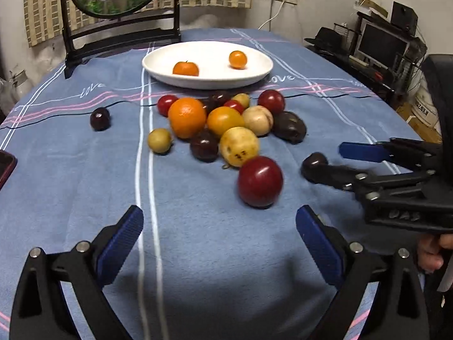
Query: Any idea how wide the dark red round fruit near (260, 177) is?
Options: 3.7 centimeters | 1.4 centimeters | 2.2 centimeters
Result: 3.7 centimeters
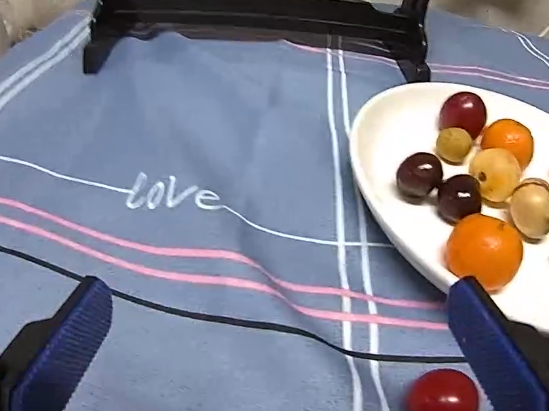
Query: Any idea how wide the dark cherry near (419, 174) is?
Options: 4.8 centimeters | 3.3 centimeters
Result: 3.3 centimeters
